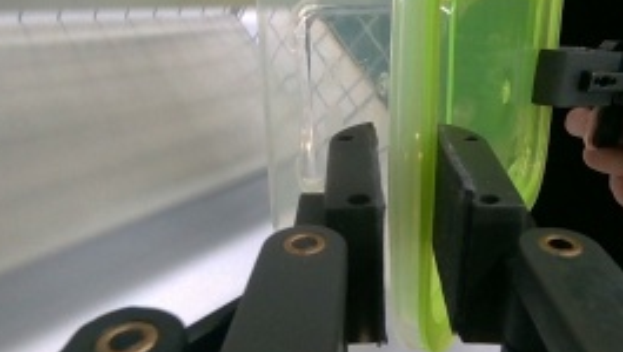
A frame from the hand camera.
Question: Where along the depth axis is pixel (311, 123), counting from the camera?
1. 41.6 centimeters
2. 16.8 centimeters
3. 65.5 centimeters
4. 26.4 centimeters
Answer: 2

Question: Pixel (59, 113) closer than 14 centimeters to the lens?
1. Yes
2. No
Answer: 2

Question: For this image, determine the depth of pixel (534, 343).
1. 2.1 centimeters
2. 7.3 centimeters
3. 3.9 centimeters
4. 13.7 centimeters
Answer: 2

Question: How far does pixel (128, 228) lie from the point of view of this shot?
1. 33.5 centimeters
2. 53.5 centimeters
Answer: 1

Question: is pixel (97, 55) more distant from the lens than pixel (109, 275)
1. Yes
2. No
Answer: 1

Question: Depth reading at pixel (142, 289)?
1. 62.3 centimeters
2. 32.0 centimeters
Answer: 2

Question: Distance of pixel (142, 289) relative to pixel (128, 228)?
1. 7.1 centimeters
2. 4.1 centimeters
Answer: 2

